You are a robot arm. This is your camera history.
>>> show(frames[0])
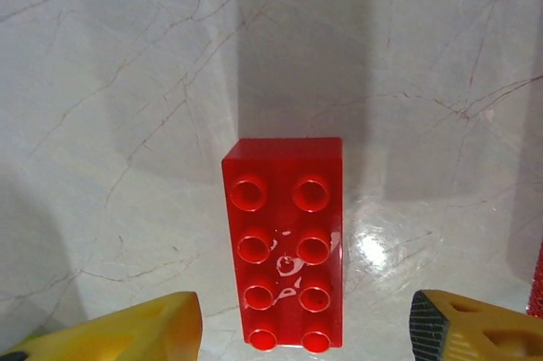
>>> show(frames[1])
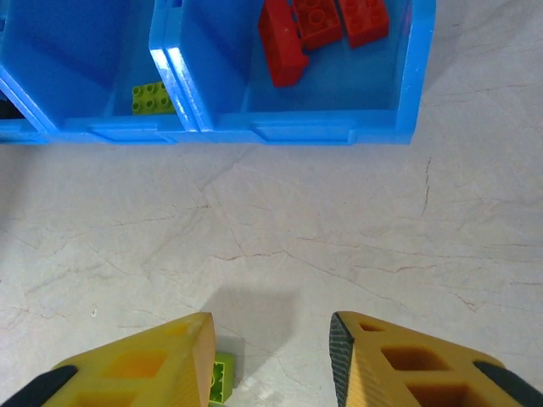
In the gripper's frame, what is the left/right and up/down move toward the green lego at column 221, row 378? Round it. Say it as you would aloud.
four centimetres left / seventeen centimetres down
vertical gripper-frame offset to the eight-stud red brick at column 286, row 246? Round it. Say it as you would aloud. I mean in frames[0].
one centimetre up
